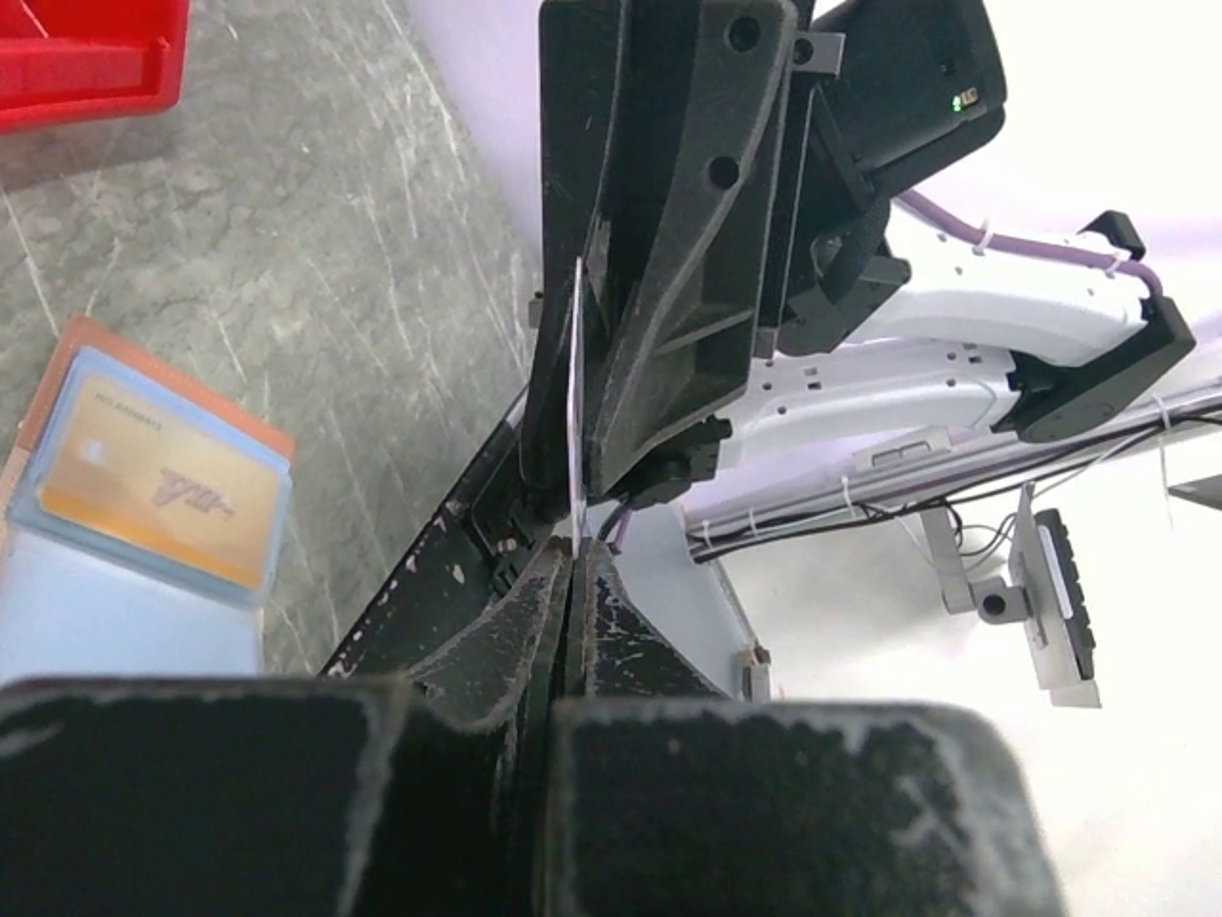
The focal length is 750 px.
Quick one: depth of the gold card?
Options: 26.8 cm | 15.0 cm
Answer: 26.8 cm
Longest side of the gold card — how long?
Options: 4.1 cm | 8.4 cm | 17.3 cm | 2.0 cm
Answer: 8.4 cm
